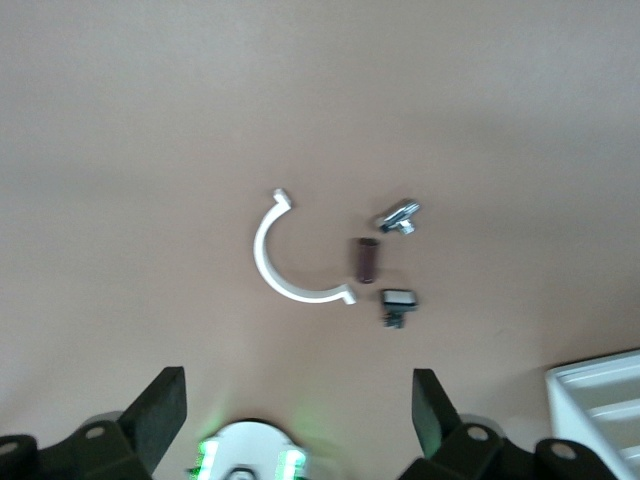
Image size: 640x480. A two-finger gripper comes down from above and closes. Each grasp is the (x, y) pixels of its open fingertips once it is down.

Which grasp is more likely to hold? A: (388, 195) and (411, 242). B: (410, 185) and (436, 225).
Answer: A

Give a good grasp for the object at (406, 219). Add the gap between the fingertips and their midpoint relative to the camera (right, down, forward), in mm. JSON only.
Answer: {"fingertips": [[389, 203], [412, 235]], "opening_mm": 58, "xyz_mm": [109, -35, 544]}

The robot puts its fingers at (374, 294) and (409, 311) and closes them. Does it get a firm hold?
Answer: Yes

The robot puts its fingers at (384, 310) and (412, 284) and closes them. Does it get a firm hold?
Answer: No

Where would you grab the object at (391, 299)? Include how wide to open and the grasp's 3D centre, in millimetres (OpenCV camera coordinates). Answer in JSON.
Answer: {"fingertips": [[377, 308], [421, 304]], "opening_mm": 67, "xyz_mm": [117, 96, 595]}

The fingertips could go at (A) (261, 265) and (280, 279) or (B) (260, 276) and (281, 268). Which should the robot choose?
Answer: B

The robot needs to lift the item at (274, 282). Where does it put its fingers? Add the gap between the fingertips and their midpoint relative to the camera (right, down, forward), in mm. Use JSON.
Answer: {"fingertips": [[262, 278], [280, 268]], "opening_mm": 34, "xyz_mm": [-79, 44, 586]}

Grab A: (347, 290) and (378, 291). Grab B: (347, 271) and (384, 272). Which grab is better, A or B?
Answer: B

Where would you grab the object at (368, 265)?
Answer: [[351, 258], [382, 260]]

